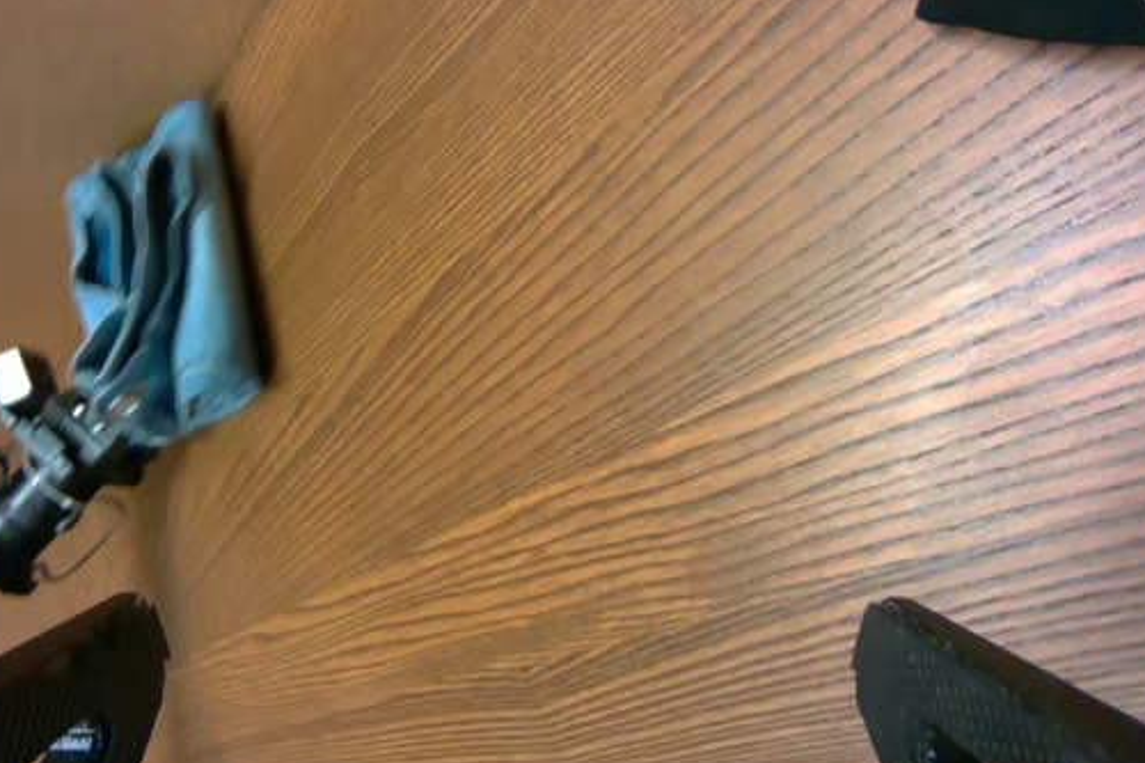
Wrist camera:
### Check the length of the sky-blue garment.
19.8 centimeters.

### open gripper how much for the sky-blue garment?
11.5 centimeters.

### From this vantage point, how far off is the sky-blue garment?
52.2 centimeters.

